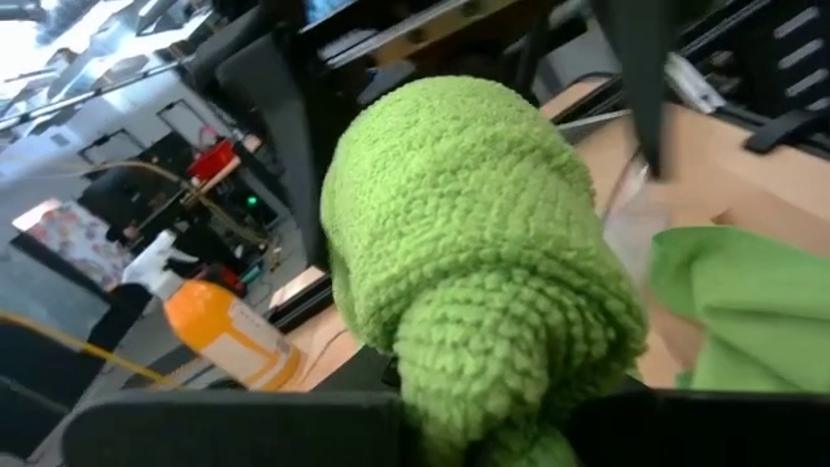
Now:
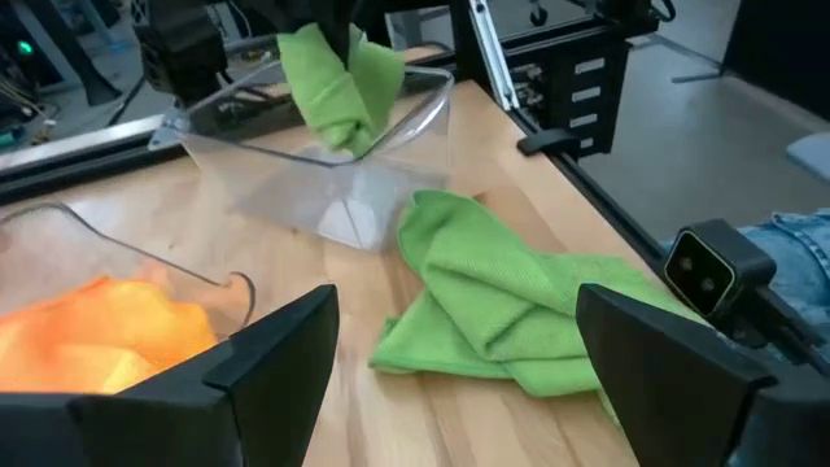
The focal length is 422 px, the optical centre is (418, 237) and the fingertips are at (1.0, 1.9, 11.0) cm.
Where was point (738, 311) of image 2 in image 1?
out of view
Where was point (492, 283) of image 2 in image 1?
[800, 315]
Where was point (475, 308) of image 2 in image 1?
[792, 349]
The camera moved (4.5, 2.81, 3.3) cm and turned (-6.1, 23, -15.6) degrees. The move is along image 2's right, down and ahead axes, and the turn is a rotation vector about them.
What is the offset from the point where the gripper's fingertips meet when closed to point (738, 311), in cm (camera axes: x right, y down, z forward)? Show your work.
Same point in image 1: out of view, so can't triangulate
Depth by eye ≈ 23.8 cm
Right of the camera ≈ 18.4 cm
Down from the camera ≈ 4.2 cm
From the fingertips = (right, down, depth) − fingertips = (18.4, 4.2, 23.8) − (1.0, 1.9, 11.0) = (17.4, 2.3, 12.8) cm
Would the fingertips close on that exact spot? no
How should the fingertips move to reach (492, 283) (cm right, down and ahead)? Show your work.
Same point in image 1: (800, 315)
Lens distortion: too large to triangulate
Depth by eye ≈ 26.3 cm
Right of the camera = (x − centre x) × depth ÷ focal length = (492 − 418) × 26.3 ÷ 422 = 4.6 cm
Down from the camera = (y − centre y) × depth ÷ focal length = (283 − 237) × 26.3 ÷ 422 = 2.9 cm
From the fingertips = (right, down, depth) − fingertips = (4.6, 2.9, 26.3) − (1.0, 1.9, 11.0) = (3.6, 1.0, 15.3) cm
Would the fingertips close on that exact spot? no
